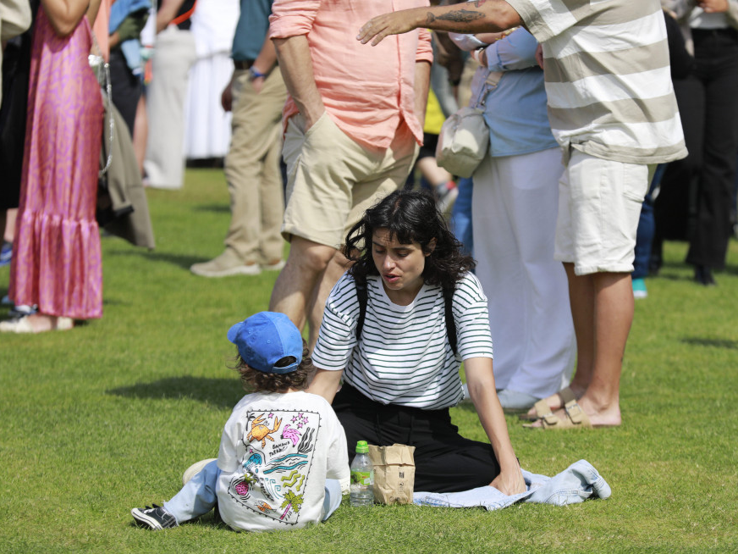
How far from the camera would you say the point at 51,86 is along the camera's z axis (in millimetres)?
11973

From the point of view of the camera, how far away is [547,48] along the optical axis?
29.2ft

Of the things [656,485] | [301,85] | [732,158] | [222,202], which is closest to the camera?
[656,485]

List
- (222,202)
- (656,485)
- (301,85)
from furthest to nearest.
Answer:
(222,202) → (301,85) → (656,485)

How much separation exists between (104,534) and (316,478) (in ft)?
2.08

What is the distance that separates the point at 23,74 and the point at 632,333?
155 inches

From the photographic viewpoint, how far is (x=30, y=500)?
697cm

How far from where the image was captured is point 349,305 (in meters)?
7.59

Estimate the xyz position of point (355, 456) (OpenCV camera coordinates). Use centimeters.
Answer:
(-5, 60, 751)

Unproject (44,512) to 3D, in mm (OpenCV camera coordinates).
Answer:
(-986, 716, 6756)

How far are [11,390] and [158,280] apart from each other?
6.25 m

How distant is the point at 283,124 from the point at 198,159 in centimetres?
2723

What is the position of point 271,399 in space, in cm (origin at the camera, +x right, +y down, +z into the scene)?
(-28, 36, 646)

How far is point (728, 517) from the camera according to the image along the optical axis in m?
6.79

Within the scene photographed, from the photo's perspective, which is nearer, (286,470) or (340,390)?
(286,470)

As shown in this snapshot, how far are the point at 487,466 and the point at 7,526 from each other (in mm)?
1692

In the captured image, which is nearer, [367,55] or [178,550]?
[178,550]

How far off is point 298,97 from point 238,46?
746 centimetres

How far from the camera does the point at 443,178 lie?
806 inches

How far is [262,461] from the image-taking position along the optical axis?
6371 millimetres

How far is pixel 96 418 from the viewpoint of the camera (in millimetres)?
8982

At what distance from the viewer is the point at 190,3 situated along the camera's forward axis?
28.4 m
